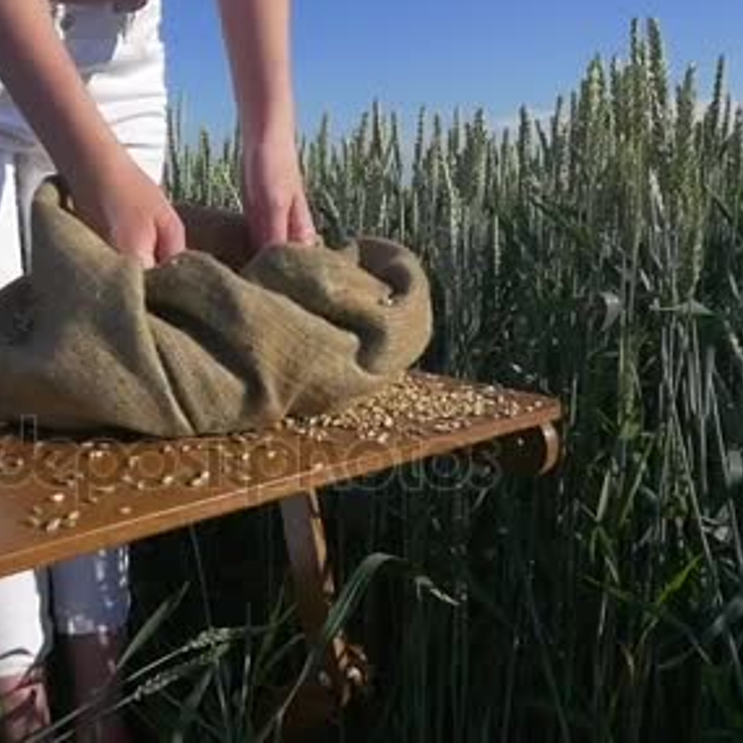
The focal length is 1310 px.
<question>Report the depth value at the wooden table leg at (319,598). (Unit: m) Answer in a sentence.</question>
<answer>I'd say 1.56 metres.</answer>
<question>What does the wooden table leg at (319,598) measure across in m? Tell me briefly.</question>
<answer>Looks like 0.05 metres.</answer>
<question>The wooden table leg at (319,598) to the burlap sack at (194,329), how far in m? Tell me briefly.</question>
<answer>~0.51 metres</answer>
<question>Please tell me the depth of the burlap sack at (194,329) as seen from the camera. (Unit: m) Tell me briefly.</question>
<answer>1.20 metres from the camera.</answer>
